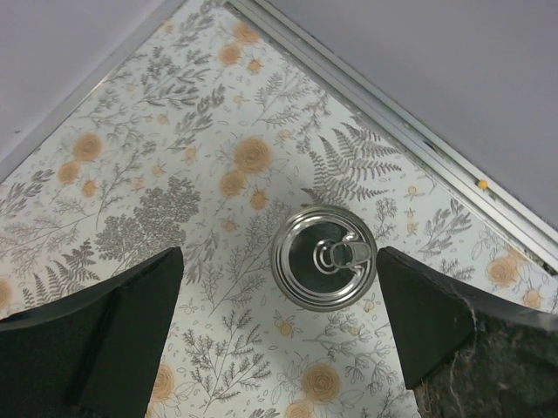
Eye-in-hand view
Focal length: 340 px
Width of the can please.
(A) 6.0 centimetres (B) 8.5 centimetres
-> B
How far should the jaws open to grab the pull-tab?
(A) 2.1 centimetres (B) 3.2 centimetres
-> A
Distance, the pull-tab near (x=347, y=254) to the can near (x=324, y=250)?
-> 1.8 centimetres
How long is the pull-tab?
(A) 7.0 centimetres (B) 3.3 centimetres
-> B
